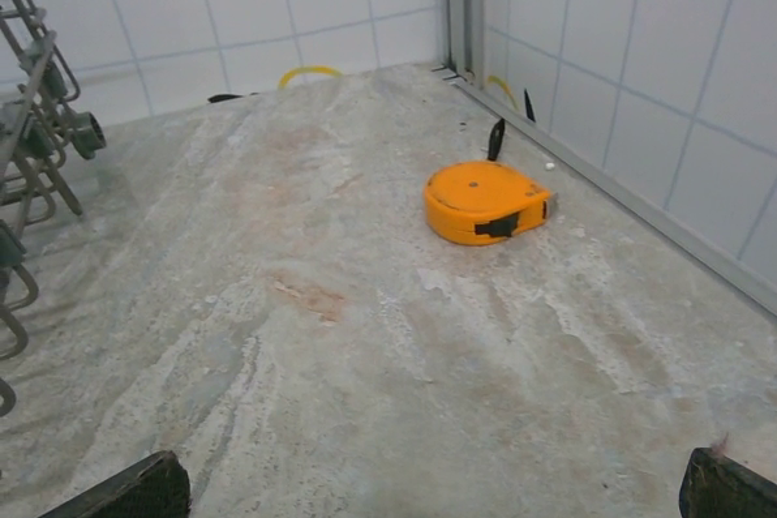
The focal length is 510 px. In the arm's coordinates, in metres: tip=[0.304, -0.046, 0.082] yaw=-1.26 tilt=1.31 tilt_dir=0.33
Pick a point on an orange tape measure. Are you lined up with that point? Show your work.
Orange tape measure: at (485, 202)
Spot straight below the gripper: below the image
Gap right in the image ≈ 0.024 m
Gap up in the image ≈ 0.183 m
Image right, in the arm's axes = (cos(yaw), sin(yaw)) = (cos(-1.26), sin(-1.26)) = (0.306, -0.952)
Image up, in the arm's axes = (-sin(yaw), cos(yaw)) = (0.952, 0.306)
Move = gap right * image right + gap up * image up = 0.024 * (0.306, -0.952) + 0.183 * (0.952, 0.306) = (0.182, 0.033) m
New position = tip + move = (0.304, -0.046) + (0.182, 0.033) = (0.486, -0.013) m
Length of the move = sqrt(0.182^2 + 0.033^2) = 0.185 m
Lined up (within 0.02 m)? 0.185 >= 0.02, so no
